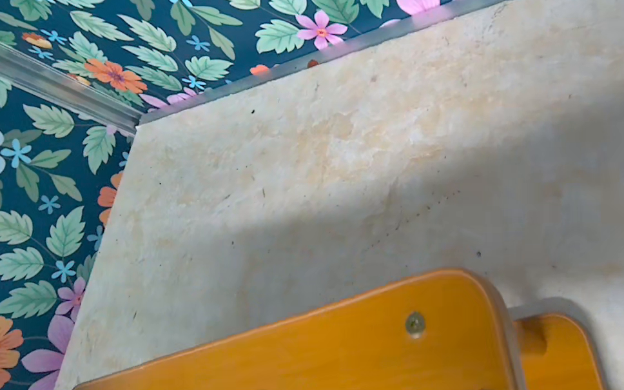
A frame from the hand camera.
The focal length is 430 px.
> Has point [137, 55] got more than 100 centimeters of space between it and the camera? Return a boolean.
false
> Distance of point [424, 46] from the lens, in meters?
Depth: 0.385 meters.
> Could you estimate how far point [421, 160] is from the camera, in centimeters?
About 35.2 centimeters from the camera.
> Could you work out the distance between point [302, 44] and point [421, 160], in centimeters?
I get 24.6 centimeters.
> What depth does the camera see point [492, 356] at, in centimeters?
It's about 13.1 centimeters away.
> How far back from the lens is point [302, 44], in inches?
It's 20.6 inches away.
